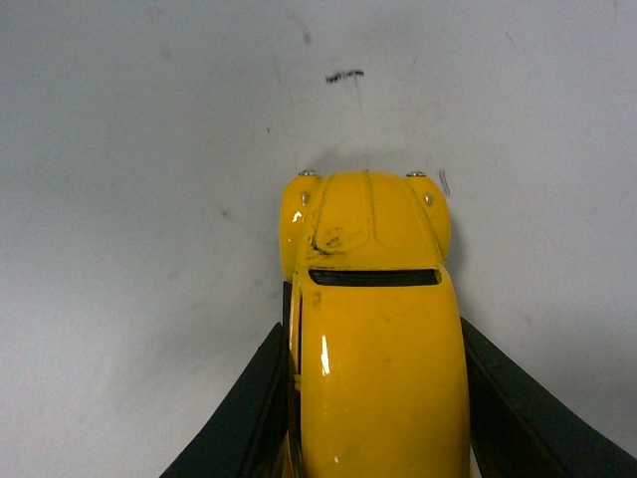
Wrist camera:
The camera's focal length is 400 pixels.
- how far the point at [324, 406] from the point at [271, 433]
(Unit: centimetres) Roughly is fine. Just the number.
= 1
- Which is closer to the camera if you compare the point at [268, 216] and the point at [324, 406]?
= point at [324, 406]
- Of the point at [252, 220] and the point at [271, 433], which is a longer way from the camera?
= point at [252, 220]
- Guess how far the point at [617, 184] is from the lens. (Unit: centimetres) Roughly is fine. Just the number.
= 14
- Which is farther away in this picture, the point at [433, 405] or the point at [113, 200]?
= point at [113, 200]
